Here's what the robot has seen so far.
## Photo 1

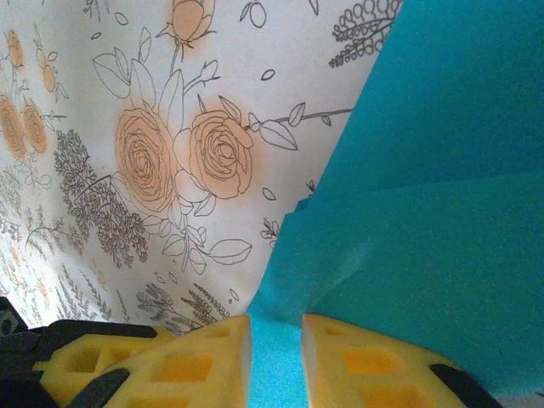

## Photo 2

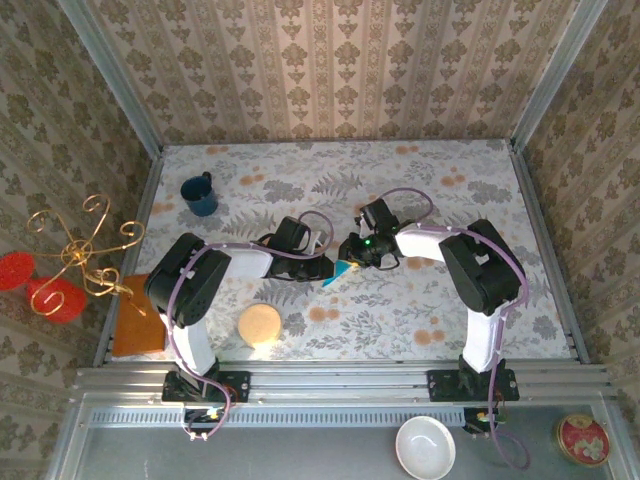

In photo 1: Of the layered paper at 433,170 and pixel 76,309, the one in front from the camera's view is the layered paper at 433,170.
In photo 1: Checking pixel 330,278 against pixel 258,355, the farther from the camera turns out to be pixel 258,355.
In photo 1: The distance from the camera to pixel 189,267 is 12.3 cm.
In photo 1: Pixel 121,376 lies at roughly 6.1 cm from the camera.
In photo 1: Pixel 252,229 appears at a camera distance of 9.7 cm.
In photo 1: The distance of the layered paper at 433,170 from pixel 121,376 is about 6.8 cm.
